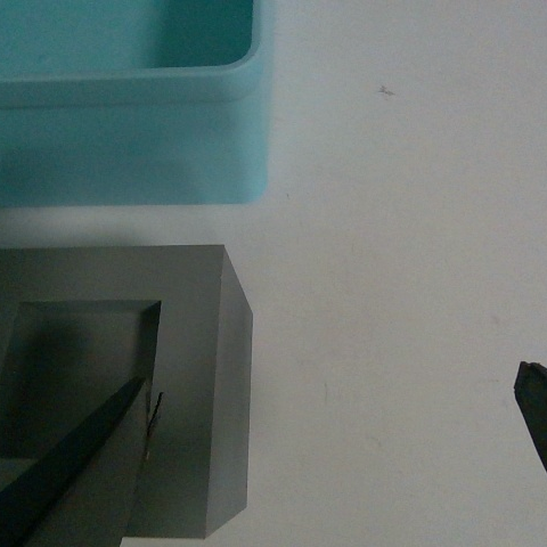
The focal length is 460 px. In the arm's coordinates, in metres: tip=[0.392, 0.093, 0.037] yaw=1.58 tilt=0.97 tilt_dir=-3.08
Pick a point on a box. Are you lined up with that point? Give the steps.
Box: pixel (79, 101)
Going straight down, the gripper lands at: (314, 440)
Error right in the image: about -0.084 m
Error up in the image: about 0.108 m
Image right, in the arm's axes = (cos(yaw), sin(yaw)) = (cos(1.58), sin(1.58)) = (-0.009, 1.000)
Image up, in the arm's axes = (-sin(yaw), cos(yaw)) = (-1.000, -0.009)
Move = error right * image right + error up * image up = -0.084 * (-0.009, 1.000) + 0.108 * (-1.000, -0.009) = (-0.107, -0.085) m
New position = tip + move = (0.392, 0.093) + (-0.107, -0.085) = (0.285, 0.008) m
Length of the move = sqrt((-0.107)^2 + (-0.085)^2) = 0.137 m
Lined up (within 0.02 m)? 0.137 >= 0.02, so no
